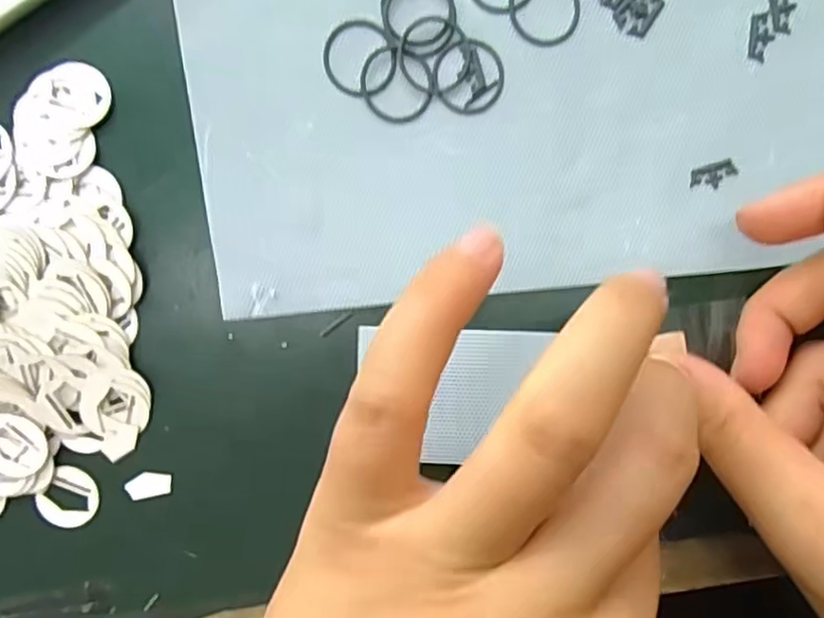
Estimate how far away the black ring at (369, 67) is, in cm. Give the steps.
Edges: (367, 19), (367, 102)
True size ≈ 2.3 cm
Apparent size = 102 - 19 = 83 px
Focal length ≈ 630 px
Depth = focal length × true size / apparent size = 630 × 2.3 / 83 = 17.5 cm
